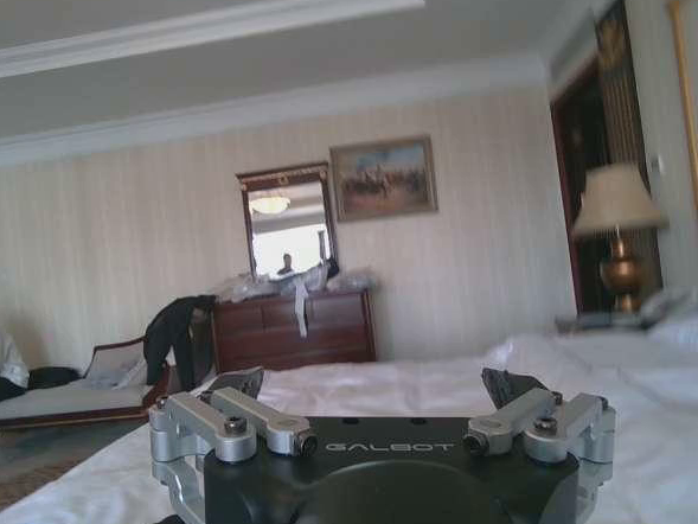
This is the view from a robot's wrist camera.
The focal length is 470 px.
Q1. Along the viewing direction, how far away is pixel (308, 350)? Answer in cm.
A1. 327.1 centimetres

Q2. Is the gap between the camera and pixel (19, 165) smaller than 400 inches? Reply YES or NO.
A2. YES

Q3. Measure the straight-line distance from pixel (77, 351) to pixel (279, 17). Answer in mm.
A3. 3155 millimetres

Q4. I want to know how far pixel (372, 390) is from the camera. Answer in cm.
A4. 135.9 centimetres

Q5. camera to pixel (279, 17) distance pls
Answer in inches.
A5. 110.5 inches

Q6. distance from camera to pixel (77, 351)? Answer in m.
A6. 3.942 metres

